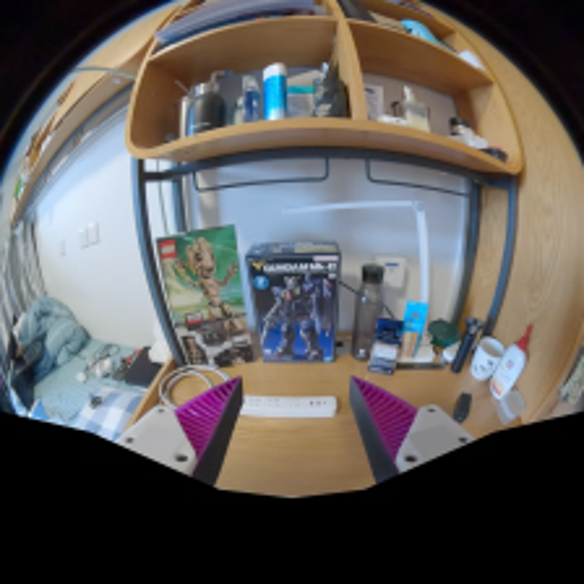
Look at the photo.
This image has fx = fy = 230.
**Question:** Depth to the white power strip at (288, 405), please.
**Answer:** 435 millimeters

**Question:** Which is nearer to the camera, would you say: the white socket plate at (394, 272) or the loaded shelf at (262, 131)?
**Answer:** the loaded shelf

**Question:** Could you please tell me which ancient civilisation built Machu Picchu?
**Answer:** The Inca

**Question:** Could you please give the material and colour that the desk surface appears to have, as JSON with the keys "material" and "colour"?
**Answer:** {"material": "wood", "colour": "light brown"}

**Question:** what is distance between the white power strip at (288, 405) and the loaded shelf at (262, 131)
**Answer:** 508 millimeters

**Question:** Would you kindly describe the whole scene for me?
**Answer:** This is a fisheye view of a desk area in a bedroom, with two purple-and-black gripper fingers reaching in from below. Two boxed model kits, a dark bottle, a mug and other small items stand on the desk, and shelves holding bottles and other things are above. A bed with rumpled bedding is on the left.

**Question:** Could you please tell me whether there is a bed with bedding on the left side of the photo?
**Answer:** Yes, there is.

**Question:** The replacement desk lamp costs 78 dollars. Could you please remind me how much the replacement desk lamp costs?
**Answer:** 78 dollars

